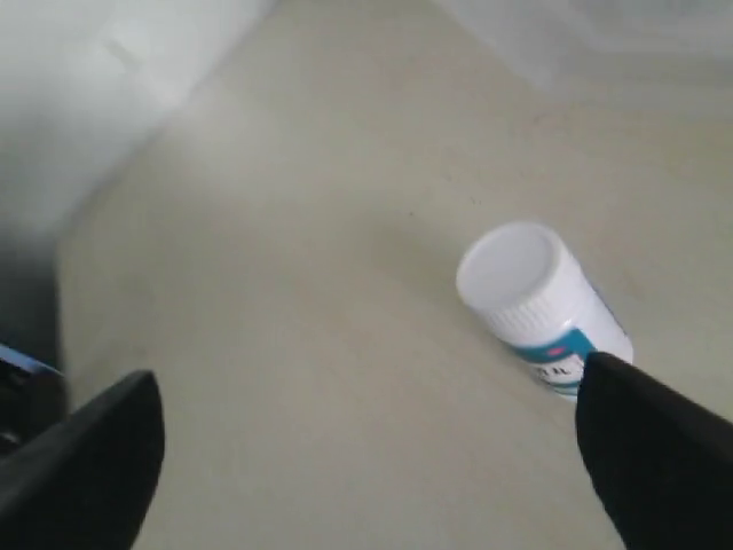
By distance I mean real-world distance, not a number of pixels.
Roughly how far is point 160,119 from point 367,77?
1.088ft

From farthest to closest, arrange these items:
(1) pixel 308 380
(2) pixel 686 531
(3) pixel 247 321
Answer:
(3) pixel 247 321, (1) pixel 308 380, (2) pixel 686 531

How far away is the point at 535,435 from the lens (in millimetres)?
118

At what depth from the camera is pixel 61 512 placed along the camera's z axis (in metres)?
0.071

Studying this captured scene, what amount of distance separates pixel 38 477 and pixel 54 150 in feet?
2.197

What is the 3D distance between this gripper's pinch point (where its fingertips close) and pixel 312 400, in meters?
0.163

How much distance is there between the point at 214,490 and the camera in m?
0.273

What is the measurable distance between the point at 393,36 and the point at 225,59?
30.0cm

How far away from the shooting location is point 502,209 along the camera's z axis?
0.949ft

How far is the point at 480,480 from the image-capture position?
8.13 inches

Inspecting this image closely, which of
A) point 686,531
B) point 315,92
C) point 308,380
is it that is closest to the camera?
point 686,531

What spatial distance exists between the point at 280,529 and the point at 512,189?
195mm

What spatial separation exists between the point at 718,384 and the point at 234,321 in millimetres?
260

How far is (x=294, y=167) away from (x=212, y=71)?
1.103ft

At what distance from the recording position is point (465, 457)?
0.705ft

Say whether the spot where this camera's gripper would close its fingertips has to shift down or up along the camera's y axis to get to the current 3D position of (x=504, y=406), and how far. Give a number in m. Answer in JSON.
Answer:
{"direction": "down", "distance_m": 0.028}

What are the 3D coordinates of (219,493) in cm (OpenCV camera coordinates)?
(-6.9, 11.4, 27.0)

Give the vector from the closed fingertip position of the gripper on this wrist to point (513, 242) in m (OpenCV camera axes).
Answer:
(0.043, -0.035, 0.040)

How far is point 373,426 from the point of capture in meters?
0.246

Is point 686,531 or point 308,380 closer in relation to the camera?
point 686,531

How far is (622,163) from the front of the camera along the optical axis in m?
0.265

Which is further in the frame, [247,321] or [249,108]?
[249,108]

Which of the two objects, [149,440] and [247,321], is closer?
[149,440]

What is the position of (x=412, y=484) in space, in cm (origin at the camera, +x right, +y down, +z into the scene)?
(1.9, 9.0, 21.9)

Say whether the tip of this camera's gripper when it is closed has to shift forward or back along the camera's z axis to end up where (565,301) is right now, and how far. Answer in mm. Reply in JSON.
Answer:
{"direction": "forward", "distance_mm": 32}

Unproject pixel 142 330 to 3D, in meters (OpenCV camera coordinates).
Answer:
(-0.161, 0.057, 0.413)

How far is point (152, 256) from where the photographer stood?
487 mm
